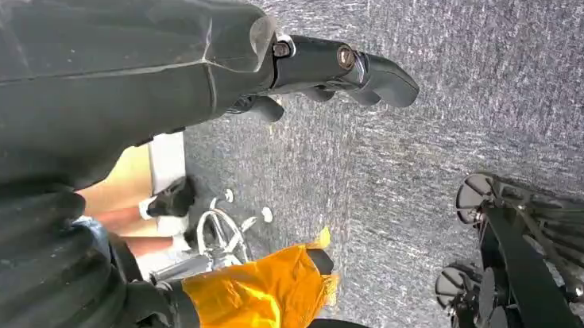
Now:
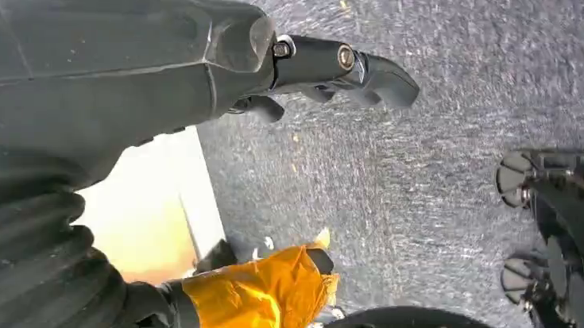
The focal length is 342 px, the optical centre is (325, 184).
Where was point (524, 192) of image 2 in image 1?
[477, 214]
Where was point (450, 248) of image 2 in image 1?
[399, 244]
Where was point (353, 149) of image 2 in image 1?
[333, 128]
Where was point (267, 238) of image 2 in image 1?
[228, 190]
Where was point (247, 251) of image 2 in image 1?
[206, 195]
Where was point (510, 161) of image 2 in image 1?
[474, 181]
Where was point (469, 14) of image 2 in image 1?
[477, 31]
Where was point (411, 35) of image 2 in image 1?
[417, 34]
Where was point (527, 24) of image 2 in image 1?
[526, 58]
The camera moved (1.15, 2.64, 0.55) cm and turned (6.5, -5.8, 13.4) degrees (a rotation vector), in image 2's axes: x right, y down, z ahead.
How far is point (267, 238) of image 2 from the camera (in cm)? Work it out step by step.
Same point in image 1: (228, 190)
Lens distortion: small
With the camera's turn undone = (228, 190) rotated by (-6.5, 5.8, -13.4) degrees = (272, 246)
Disparity in y = 246 − 238 = 8 px, too small to triangulate
Depth by eye ≈ 98.2 cm
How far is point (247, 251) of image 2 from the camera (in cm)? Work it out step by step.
Same point in image 1: (206, 195)
Lens distortion: small
With the camera's turn undone = (206, 195) rotated by (-6.5, 5.8, -13.4) degrees = (252, 256)
Disparity in x = 252 − 247 = 5 px, too small to triangulate
Depth by eye ≈ 107.7 cm
